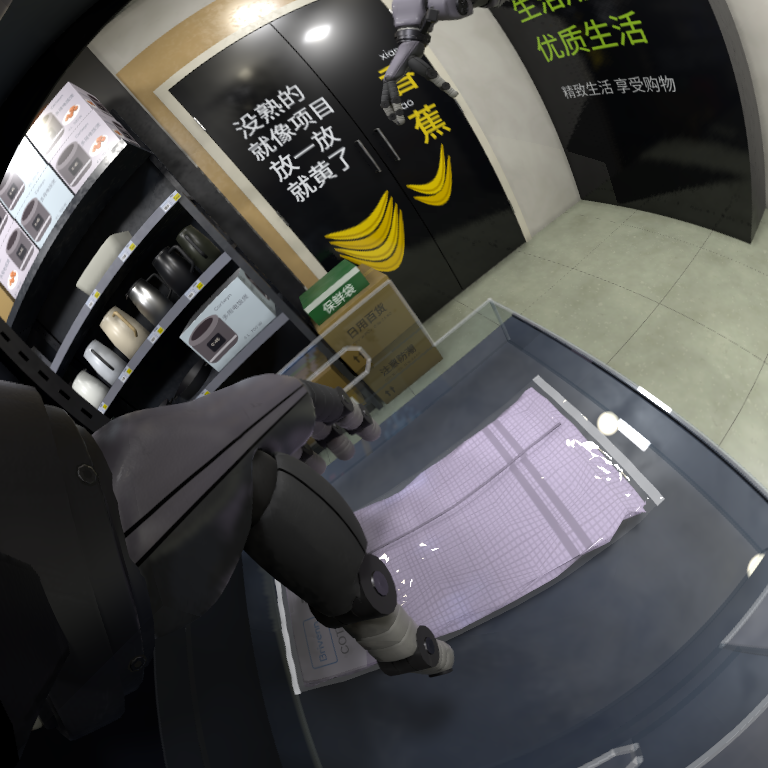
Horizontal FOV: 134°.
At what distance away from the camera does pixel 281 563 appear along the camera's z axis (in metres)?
0.068

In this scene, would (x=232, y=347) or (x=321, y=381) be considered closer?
(x=232, y=347)

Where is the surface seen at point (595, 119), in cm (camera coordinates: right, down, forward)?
(132.8, -166.1, 126.4)

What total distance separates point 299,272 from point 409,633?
1.770 metres

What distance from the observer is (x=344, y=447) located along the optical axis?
20.3cm

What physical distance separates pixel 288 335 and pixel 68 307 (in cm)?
137.3

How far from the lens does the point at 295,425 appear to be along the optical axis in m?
0.100

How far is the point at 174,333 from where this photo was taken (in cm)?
153.3

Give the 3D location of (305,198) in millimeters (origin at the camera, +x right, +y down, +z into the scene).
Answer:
(-401, -948, 1457)

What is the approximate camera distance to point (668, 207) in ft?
4.201

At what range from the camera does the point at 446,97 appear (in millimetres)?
1346

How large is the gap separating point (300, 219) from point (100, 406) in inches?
55.19

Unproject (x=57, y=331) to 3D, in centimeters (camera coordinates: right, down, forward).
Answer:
(-190.0, -30.5, 120.7)

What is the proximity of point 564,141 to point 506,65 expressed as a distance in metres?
0.692

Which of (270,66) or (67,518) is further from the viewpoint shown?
(270,66)

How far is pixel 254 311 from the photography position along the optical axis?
4.302 feet

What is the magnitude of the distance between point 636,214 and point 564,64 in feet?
3.589

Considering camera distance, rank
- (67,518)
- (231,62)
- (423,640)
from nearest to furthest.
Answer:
(67,518)
(423,640)
(231,62)

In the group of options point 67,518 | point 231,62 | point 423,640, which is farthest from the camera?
point 231,62

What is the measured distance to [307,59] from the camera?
1039 millimetres

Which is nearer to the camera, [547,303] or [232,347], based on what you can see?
[232,347]

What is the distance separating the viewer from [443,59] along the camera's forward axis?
1.209 metres

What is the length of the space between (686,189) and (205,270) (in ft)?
8.490
